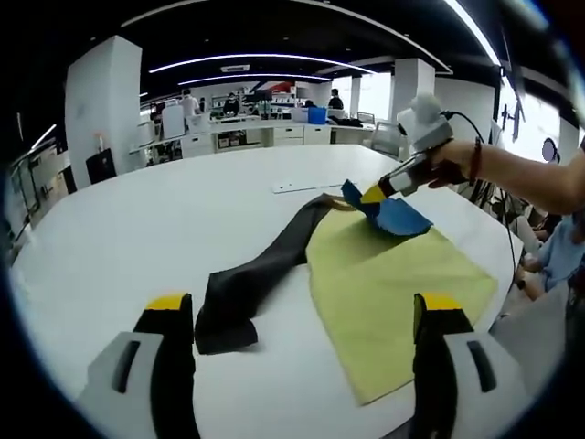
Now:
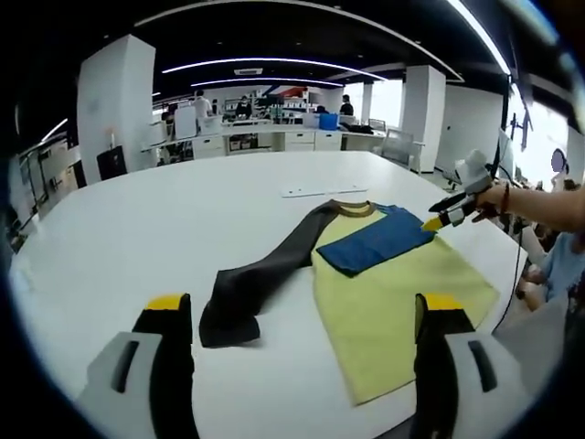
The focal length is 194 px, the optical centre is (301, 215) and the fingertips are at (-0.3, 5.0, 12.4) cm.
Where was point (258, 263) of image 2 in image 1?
[251, 263]
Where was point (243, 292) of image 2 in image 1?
[237, 294]
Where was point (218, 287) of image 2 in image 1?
[210, 291]
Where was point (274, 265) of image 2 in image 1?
[269, 264]
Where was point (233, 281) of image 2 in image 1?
[226, 283]
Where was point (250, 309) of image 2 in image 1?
[246, 312]
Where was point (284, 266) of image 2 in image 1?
[279, 264]
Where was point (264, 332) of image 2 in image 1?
[262, 336]
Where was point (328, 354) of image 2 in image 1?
[329, 354]
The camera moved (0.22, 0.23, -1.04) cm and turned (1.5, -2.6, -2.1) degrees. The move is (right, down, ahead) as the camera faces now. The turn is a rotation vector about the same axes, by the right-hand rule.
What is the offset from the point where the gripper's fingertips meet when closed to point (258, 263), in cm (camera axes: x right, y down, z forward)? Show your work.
In image 1: (251, 263)
Lens distortion: small
With the camera's turn undone = (251, 263) rotated by (-1.5, 2.6, 2.1) degrees = (258, 266)
Disparity in y = 266 − 263 = 3 px, too small to triangulate
Estimated depth ≈ 26.8 cm
Right of the camera ≈ -6.2 cm
Down from the camera ≈ 6.9 cm
From the fingertips = (right, down, depth) − fingertips = (-6.2, 6.9, 26.8) − (-0.3, 5.0, 12.4) = (-5.9, 1.9, 14.4) cm
If I closed now, would that point be between the fingertips? no
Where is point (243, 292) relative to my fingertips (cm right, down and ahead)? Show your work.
In image 1: (237, 294)
Lens distortion: small
With the camera's turn undone = (237, 294) rotated by (-1.5, 2.6, 2.1) degrees = (243, 297)
Disparity in y = 297 − 292 = 5 px, too small to triangulate
Estimated depth ≈ 22.9 cm
Right of the camera ≈ -7.5 cm
Down from the camera ≈ 9.8 cm
From the fingertips = (right, down, depth) − fingertips = (-7.5, 9.8, 22.9) − (-0.3, 5.0, 12.4) = (-7.2, 4.8, 10.5) cm
If I closed now, would that point be between the fingertips? no
